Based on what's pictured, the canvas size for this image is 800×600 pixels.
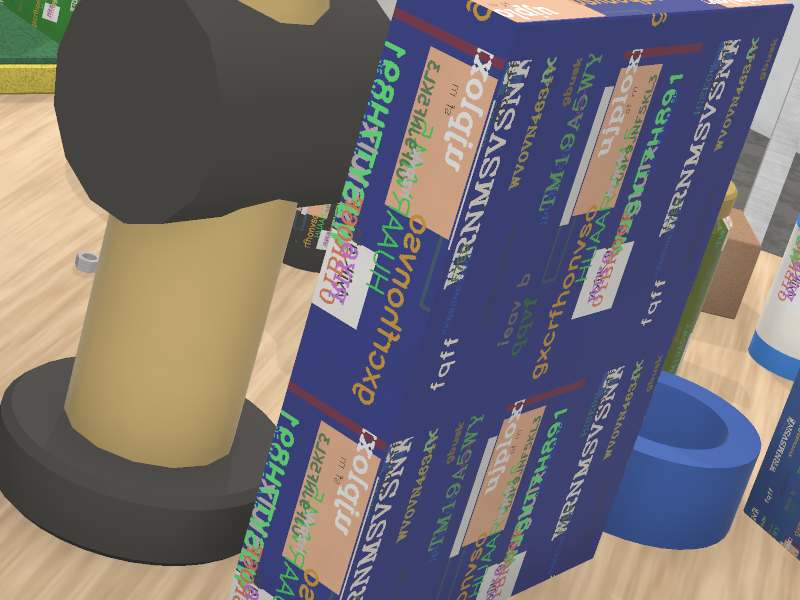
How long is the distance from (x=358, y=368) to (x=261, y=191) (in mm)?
90

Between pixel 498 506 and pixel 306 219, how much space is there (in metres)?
0.36

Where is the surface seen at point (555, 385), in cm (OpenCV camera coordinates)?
(6.6, 3.6, 83.3)

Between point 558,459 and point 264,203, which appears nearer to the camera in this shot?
point 264,203

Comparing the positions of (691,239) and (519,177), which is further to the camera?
(691,239)

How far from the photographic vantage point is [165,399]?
0.83m

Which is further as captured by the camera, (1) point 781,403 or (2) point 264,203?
(1) point 781,403

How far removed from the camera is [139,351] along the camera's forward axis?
82.7 cm

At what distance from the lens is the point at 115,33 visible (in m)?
0.78

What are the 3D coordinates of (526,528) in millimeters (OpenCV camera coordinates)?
(56, 102, 876)

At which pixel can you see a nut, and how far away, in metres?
[86,261], 1.090 metres

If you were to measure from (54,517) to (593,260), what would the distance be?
251 mm

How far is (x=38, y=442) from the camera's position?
0.84 m

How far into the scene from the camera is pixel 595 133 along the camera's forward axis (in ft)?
2.49

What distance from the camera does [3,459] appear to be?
33.51 inches

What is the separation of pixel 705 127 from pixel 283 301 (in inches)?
14.37

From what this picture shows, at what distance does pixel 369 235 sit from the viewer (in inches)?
28.97

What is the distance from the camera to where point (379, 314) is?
2.423ft
